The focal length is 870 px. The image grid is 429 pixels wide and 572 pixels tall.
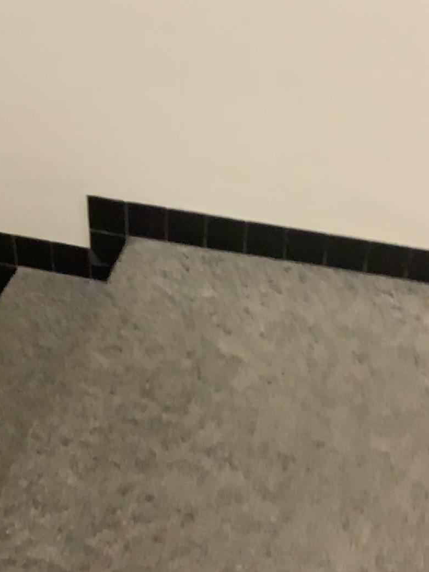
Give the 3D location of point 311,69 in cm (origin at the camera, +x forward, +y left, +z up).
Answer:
(183, -20, 45)

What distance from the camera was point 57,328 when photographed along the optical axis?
2.16m

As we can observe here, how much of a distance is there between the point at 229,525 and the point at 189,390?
346mm

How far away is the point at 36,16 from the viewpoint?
189 centimetres

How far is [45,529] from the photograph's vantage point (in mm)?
1515

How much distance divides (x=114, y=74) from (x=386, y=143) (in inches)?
23.9

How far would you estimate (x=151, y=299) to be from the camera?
202 cm

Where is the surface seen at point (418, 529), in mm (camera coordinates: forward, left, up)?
(1529, -363, -433)

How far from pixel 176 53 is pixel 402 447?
3.08 ft

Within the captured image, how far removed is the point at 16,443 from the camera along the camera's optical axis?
5.97 feet

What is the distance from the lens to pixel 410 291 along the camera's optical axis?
205 centimetres

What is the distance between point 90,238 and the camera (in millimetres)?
2218

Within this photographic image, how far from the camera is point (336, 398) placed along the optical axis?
178cm

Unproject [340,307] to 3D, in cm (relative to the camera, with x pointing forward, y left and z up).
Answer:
(201, -29, -5)

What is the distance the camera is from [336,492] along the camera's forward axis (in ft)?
5.21
